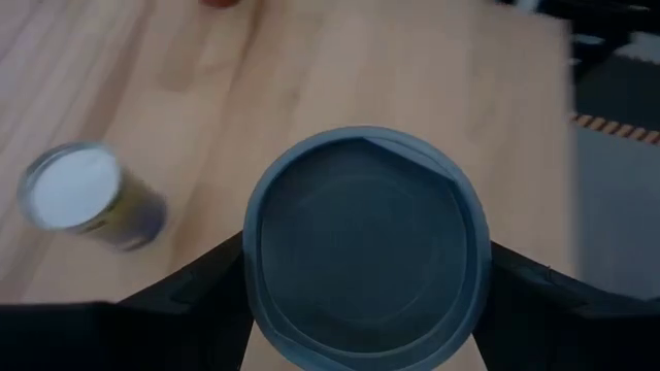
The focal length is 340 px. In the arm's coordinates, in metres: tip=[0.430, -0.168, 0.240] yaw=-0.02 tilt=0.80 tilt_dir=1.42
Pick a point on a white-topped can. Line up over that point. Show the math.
White-topped can: pixel (76, 191)
Spot straight below the gripper: (363, 246)
Offset right in the image ≈ -0.183 m
Offset up in the image ≈ 0.072 m
Image right, in the arm's axes = (cos(yaw), sin(yaw)) = (cos(-0.02), sin(-0.02)) = (1.000, -0.020)
Image up, in the arm's axes = (-sin(yaw), cos(yaw)) = (0.020, 1.000)
Move = offset right * image right + offset up * image up = -0.183 * (1.000, -0.020) + 0.072 * (0.020, 1.000) = (-0.182, 0.076) m
Target = tip + move = (0.430, -0.168) + (-0.182, 0.076) = (0.248, -0.092) m
Distance to move = sqrt((-0.182)^2 + 0.076^2) = 0.197 m
Already lined up (within 0.02 m)? 0.197 >= 0.02, so no
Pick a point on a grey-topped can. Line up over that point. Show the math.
Grey-topped can: pixel (363, 242)
Spot straight below the gripper: (363, 246)
Offset right in the image ≈ -0.003 m
Offset up in the image ≈ -0.002 m
Image right, in the arm's axes = (cos(yaw), sin(yaw)) = (cos(-0.02), sin(-0.02)) = (1.000, -0.020)
Image up, in the arm's axes = (-sin(yaw), cos(yaw)) = (0.020, 1.000)
Move = offset right * image right + offset up * image up = -0.003 * (1.000, -0.020) + (-0.002) * (0.020, 1.000) = (-0.003, -0.002) m
Target = tip + move = (0.430, -0.168) + (-0.003, -0.002) = (0.427, -0.170) m
Distance to move = sqrt((-0.003)^2 + (-0.002)^2) = 0.004 m
Already lined up (within 0.02 m)? 0.004 < 0.02, so yes
